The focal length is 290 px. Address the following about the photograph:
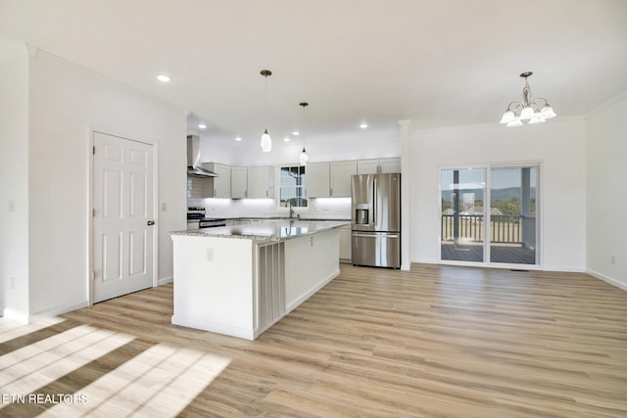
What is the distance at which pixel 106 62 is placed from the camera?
10.4ft

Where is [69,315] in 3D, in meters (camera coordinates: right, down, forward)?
(-2.65, 1.16, 3.17)

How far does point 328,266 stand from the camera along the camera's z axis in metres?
4.66

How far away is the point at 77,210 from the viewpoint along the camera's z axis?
11.0 ft

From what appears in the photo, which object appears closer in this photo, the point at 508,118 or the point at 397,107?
the point at 508,118

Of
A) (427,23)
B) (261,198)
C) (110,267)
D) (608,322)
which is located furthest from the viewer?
(261,198)

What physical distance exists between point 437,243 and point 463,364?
406 cm

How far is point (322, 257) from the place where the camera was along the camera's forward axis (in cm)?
439

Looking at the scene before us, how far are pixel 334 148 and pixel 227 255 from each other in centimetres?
484

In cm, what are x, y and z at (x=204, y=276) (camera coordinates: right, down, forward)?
(-107, 66, 286)

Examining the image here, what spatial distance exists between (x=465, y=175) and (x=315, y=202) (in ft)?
10.8

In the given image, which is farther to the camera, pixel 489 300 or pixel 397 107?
pixel 397 107

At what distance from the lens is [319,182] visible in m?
6.73

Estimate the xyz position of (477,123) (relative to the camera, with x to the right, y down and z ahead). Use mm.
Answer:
(3159, -1641, 5641)

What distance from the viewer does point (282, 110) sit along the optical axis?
15.7 ft

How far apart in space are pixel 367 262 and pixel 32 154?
5.15m

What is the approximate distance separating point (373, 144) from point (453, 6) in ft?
14.4

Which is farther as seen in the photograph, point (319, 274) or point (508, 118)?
point (319, 274)

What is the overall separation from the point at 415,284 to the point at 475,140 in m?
3.25

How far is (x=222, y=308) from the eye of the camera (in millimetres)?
2787

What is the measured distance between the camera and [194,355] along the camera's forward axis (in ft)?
7.73

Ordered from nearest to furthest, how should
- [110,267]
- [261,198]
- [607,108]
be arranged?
[110,267] → [607,108] → [261,198]

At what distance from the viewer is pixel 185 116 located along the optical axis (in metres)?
4.82
